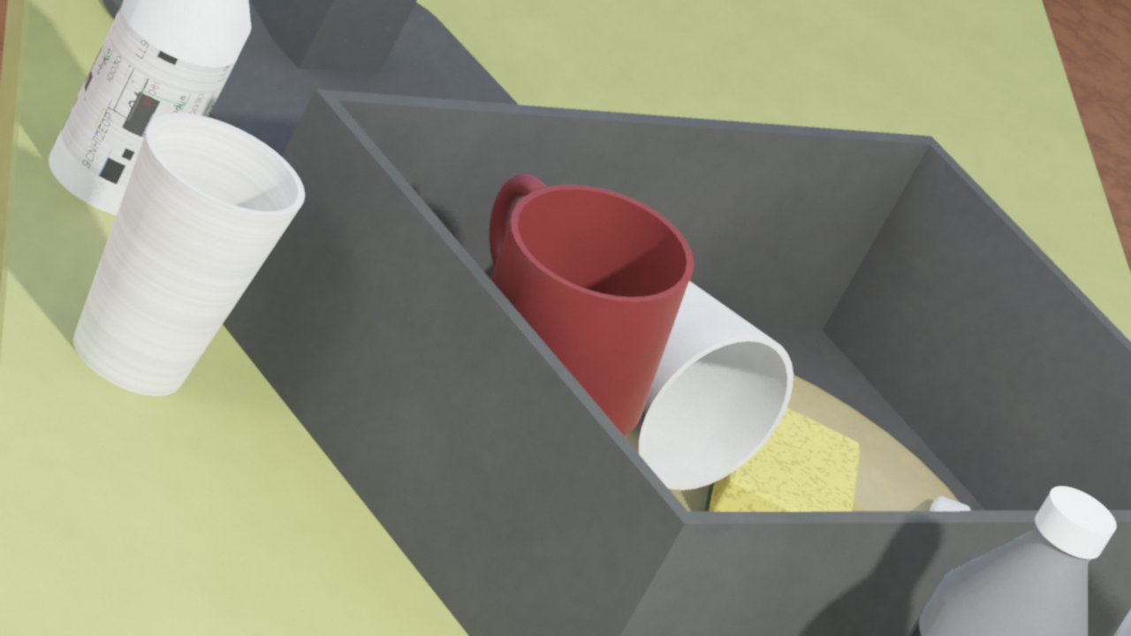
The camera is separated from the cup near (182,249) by 202 cm.
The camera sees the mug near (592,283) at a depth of 211 cm.
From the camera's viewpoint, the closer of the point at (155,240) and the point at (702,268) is the point at (155,240).
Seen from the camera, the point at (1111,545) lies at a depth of 212 cm.
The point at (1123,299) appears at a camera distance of 263 cm.
